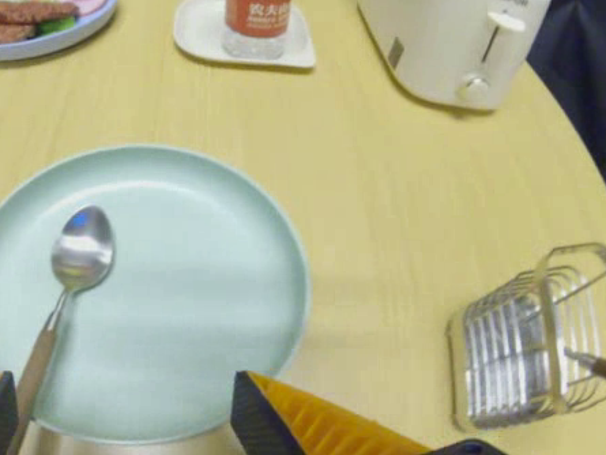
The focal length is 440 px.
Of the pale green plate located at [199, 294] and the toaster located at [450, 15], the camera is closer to the pale green plate.
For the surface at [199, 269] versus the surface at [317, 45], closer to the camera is the surface at [199, 269].
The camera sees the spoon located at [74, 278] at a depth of 24.2 cm.
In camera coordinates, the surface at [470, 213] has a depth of 35.6 cm.
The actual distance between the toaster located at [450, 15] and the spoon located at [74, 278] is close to 37.5 cm.
